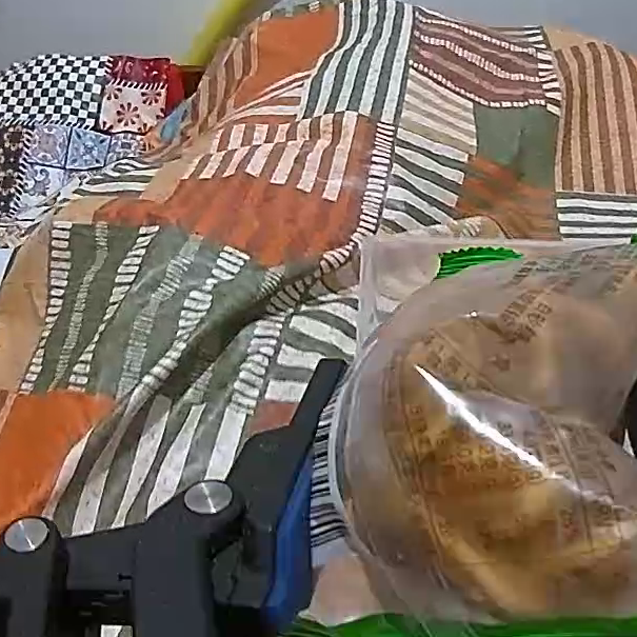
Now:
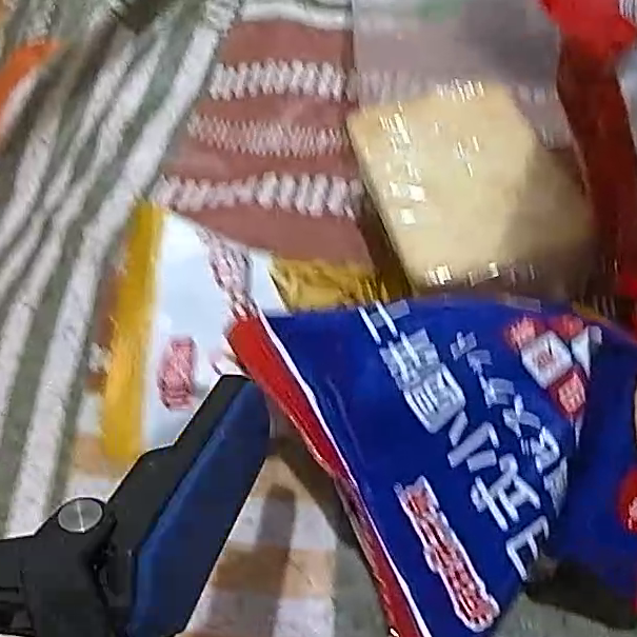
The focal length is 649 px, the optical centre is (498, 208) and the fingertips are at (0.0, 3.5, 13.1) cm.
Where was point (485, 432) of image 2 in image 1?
out of view
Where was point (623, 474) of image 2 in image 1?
out of view
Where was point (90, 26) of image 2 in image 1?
[129, 399]
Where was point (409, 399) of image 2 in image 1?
out of view
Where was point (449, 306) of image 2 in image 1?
out of view
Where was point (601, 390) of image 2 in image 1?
out of view
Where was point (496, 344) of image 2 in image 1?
out of view
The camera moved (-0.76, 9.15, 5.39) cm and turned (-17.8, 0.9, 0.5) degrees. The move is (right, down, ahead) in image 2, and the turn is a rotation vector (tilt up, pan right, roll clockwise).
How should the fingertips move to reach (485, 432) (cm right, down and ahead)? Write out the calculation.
Same point in image 1: out of view, so can't triangulate
Depth ≈ 11.3 cm
Right of the camera ≈ -0.2 cm
Down from the camera ≈ 4.1 cm
Offset = (right, down, depth) - fingertips = (-0.2, 4.1, 11.3) - (0.0, 3.5, 13.1) = (-0.2, 0.6, -1.8) cm
Between the fingers? yes
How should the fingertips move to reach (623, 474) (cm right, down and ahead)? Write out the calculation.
Same point in image 1: out of view, so can't triangulate
Depth ≈ 11.6 cm
Right of the camera ≈ 2.4 cm
Down from the camera ≈ 5.1 cm
Offset = (right, down, depth) - fingertips = (2.4, 5.1, 11.6) - (0.0, 3.5, 13.1) = (2.4, 1.6, -1.5) cm
Between the fingers? maybe
